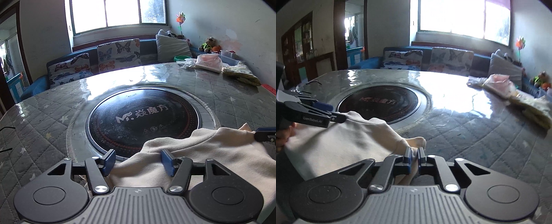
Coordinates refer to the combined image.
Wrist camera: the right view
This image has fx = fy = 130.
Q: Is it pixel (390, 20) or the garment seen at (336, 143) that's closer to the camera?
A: the garment seen at (336, 143)
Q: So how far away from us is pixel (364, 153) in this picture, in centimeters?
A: 15.4 cm
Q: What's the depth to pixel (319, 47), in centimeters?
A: 197.7 cm
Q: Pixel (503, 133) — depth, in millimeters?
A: 229 mm
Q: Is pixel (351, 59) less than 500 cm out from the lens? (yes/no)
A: yes
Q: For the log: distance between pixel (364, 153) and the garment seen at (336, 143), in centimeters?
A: 6.1 cm
